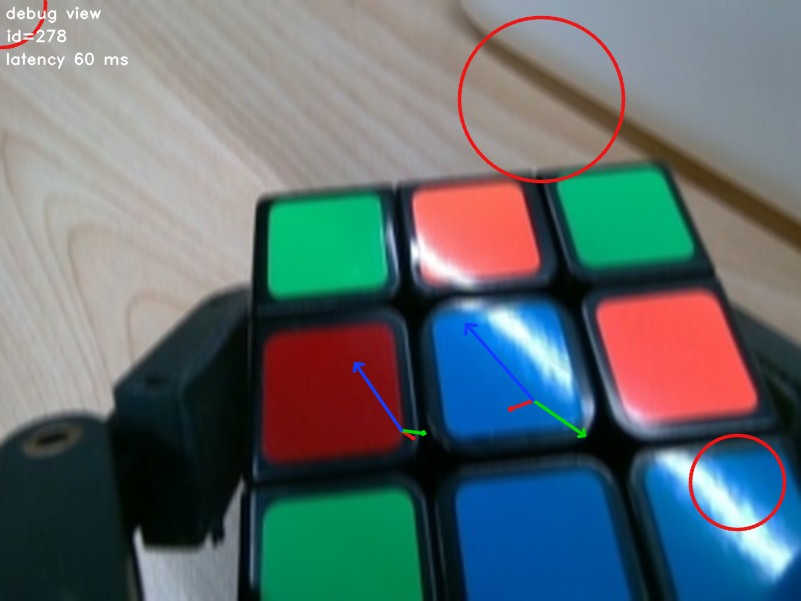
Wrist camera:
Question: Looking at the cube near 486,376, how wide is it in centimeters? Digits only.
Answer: 1.7

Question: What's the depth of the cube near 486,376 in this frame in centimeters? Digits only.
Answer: 5.6

